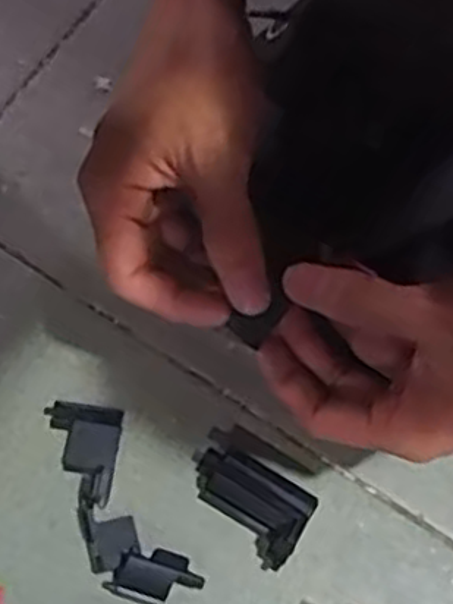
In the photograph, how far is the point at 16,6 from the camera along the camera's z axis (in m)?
0.560

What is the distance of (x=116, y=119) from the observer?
0.375m

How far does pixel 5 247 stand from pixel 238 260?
18.3 centimetres

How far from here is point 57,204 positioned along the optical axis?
20.13 inches

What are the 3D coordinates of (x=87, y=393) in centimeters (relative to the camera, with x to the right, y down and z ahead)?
(-7.2, 4.8, 46.8)

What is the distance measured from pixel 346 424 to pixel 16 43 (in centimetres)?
31.7

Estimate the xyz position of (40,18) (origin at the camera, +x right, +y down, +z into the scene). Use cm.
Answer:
(-11.1, -16.6, 55.7)

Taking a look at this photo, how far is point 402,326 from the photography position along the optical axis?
348 mm

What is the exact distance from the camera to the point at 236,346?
0.480m

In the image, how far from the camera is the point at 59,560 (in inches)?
17.00

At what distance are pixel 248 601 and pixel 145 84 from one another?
0.240 metres

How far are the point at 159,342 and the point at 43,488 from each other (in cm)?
9.8

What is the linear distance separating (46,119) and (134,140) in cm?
18.0

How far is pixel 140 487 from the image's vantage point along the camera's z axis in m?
0.447

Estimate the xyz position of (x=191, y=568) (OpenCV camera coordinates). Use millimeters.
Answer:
(-17, 129, 430)

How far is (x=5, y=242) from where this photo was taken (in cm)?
50.1

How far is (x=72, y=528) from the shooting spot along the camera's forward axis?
439 mm
